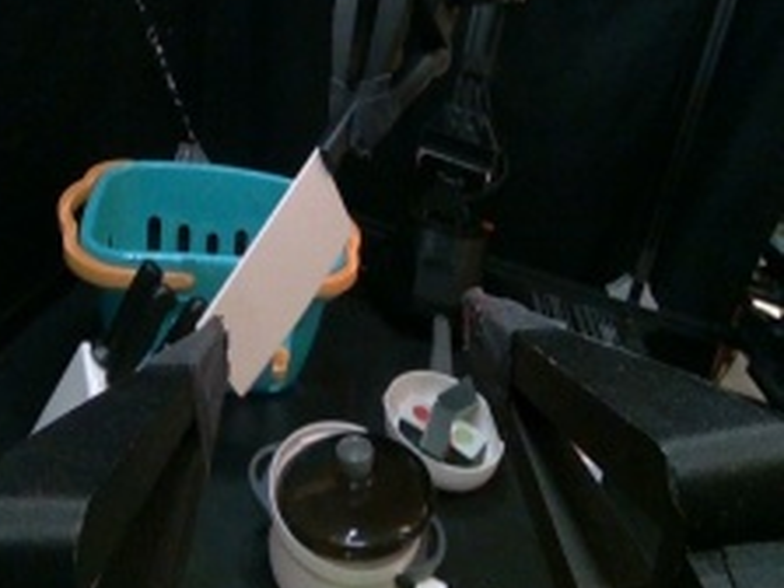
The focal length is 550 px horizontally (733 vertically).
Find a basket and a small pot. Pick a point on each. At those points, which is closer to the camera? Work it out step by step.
Basket: pixel (194, 222), depth: about 52.9 cm
Small pot: pixel (351, 523), depth: about 31.7 cm
Comparison: 31.7 < 52.9
Closer to the camera: small pot
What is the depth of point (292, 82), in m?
0.747
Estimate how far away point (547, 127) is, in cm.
70.0
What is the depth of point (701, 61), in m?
0.614
